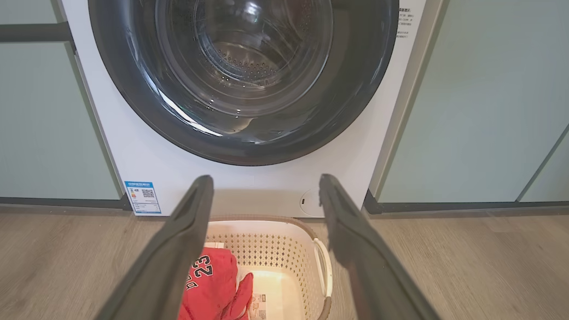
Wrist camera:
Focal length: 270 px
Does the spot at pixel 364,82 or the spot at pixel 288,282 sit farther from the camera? The spot at pixel 288,282 lies farther out.
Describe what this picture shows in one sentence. A gripper reaches toward a basket holding red clothing, on a wood-look floor in front of a white front-loading washing machine.
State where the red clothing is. The red clothing is in the basket.
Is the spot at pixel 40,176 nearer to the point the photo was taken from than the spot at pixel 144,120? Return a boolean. false
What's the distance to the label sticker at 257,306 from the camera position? That's 55.0cm.
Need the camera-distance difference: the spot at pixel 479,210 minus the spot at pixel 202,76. The gap is 34.1cm.
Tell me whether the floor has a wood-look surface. Yes, it does.
